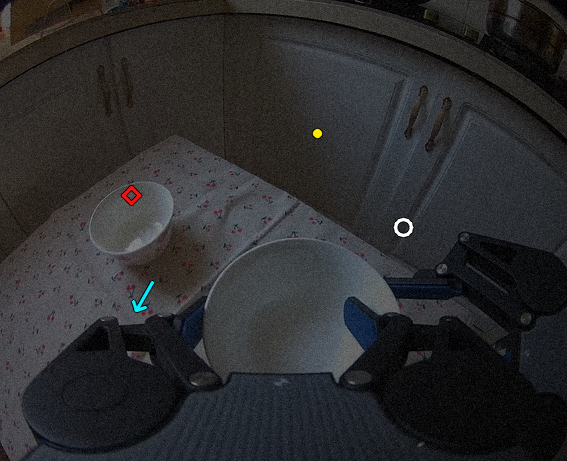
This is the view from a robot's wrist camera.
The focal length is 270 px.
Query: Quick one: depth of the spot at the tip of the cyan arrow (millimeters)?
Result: 249 millimeters
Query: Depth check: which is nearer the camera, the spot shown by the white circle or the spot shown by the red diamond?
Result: the spot shown by the red diamond
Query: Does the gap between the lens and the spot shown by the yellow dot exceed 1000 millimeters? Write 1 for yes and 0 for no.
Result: 0
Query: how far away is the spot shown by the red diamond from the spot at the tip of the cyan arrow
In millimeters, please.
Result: 145 millimeters
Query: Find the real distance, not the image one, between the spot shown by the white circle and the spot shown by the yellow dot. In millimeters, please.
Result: 362 millimeters
